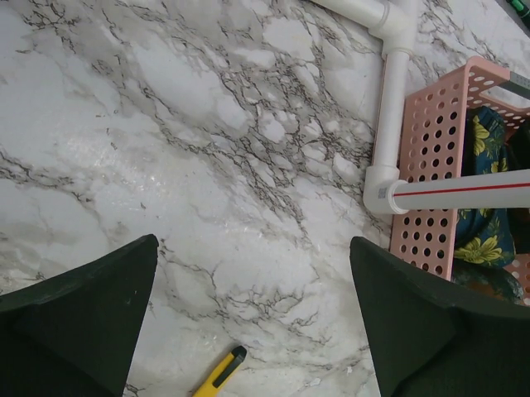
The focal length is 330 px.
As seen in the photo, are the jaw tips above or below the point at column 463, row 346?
above
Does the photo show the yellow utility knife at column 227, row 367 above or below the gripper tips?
below
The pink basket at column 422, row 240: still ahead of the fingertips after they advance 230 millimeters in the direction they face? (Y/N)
N
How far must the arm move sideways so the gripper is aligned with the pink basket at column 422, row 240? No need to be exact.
right: 161 millimeters
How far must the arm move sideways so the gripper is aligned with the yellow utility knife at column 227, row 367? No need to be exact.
left: 29 millimeters
